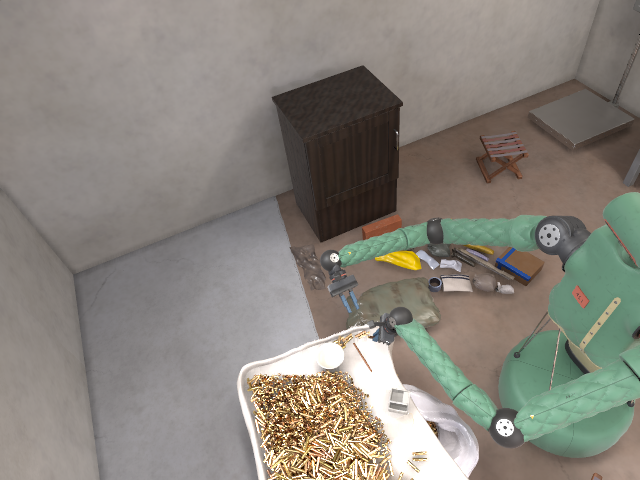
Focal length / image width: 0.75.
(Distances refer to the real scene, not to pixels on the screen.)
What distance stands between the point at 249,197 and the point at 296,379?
5.236 ft

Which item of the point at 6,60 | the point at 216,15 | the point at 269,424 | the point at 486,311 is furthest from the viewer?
the point at 486,311

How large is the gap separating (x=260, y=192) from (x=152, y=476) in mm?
1782

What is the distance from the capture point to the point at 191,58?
2448 millimetres

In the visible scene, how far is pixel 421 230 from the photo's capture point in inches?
80.41

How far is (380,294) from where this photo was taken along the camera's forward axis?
2563mm

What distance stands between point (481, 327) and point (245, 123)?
1.741 m

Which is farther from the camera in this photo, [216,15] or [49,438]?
[216,15]

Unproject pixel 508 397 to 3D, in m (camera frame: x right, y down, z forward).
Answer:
(0.824, 0.688, 2.112)

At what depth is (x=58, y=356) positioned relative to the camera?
7.638ft

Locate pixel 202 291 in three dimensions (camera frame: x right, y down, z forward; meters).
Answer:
(-0.694, 0.304, 2.853)

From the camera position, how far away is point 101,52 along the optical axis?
2253 mm

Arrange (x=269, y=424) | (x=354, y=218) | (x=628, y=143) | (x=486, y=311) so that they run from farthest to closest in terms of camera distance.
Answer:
(x=628, y=143)
(x=354, y=218)
(x=486, y=311)
(x=269, y=424)

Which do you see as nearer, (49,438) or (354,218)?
(49,438)

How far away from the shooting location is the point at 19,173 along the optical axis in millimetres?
2474

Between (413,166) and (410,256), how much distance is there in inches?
33.16

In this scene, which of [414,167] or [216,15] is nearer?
[216,15]

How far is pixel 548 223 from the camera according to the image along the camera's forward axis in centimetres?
162.3

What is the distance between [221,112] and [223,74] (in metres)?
0.224

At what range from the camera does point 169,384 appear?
2488mm

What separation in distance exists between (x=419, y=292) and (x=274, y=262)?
0.901m

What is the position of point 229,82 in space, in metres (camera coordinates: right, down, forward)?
(-0.491, -0.854, 2.621)

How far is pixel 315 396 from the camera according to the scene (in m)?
1.880
